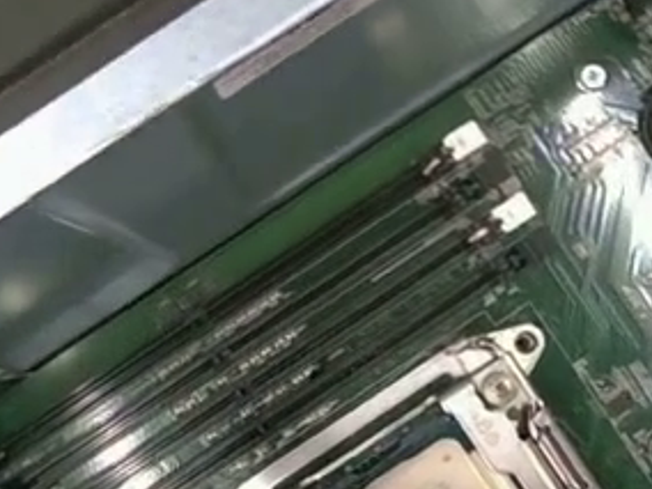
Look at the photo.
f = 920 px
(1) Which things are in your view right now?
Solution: Circuit board, long dark slots, white clips, metal socket frame, processor, screws, grey metal panel
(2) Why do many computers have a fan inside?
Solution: A fan moves air through the computer to carry heat away so the parts don't overheat.
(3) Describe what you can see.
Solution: A green circuit board with a row of long dark slots lies beside a metal-framed processor socket, with a grey metal panel running along the upper left.
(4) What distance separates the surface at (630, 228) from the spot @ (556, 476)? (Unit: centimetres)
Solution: 6.5 centimeters
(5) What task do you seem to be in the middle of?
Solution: I seem to be working on the inside of an opened computer, perhaps to fit or remove a part.
